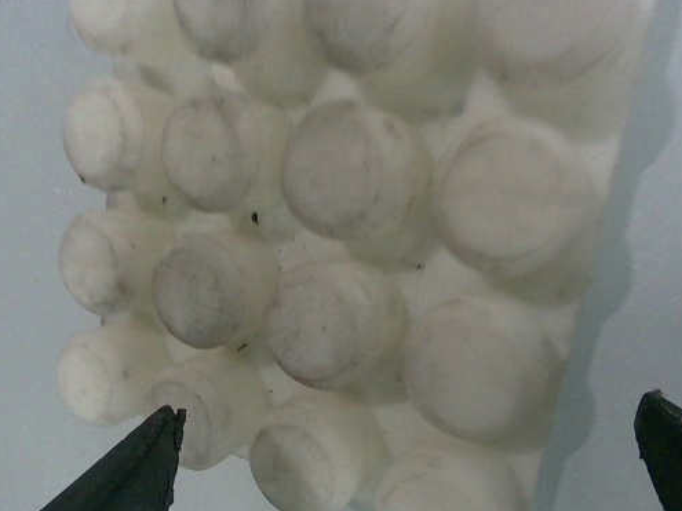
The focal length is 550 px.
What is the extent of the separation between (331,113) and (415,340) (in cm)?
4.9

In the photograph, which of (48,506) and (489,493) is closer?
(48,506)

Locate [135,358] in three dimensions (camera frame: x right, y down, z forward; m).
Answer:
(-0.055, 0.028, 0.145)

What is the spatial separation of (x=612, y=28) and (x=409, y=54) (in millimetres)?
34

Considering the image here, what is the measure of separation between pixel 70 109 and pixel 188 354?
2.84 inches

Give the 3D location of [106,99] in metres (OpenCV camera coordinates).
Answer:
(-0.059, -0.039, 0.140)

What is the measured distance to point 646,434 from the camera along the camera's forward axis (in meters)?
0.095

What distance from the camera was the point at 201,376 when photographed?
0.134 m

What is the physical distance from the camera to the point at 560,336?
0.113m

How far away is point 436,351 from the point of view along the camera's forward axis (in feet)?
0.346

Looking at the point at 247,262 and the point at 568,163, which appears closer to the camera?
the point at 568,163

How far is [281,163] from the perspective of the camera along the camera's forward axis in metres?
0.121

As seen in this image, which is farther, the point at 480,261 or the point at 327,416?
the point at 327,416

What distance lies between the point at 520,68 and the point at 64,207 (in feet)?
0.515

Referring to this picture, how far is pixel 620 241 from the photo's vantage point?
0.383 ft

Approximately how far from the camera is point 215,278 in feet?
0.418

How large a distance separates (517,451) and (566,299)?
34 millimetres

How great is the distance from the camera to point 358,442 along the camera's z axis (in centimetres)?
12.2

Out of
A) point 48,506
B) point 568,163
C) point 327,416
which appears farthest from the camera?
point 327,416

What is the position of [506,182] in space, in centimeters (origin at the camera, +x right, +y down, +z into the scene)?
(2.9, -1.3, 9.9)

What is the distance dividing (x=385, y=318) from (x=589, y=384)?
0.050 metres

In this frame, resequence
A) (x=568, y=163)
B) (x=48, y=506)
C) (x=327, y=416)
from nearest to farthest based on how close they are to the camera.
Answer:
(x=48, y=506) < (x=568, y=163) < (x=327, y=416)

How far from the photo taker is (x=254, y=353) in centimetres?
13.9
